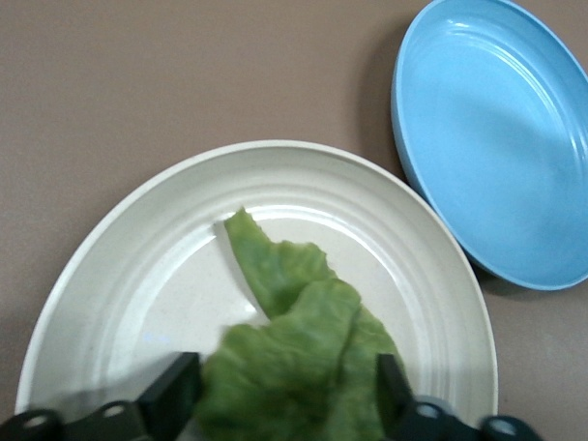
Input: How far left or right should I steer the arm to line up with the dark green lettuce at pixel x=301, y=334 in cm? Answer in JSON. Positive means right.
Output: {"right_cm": 0.6}
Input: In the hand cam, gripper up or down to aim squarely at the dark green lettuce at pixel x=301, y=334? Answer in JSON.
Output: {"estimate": "up"}
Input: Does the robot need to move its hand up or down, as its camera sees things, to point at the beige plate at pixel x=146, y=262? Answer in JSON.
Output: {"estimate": "up"}
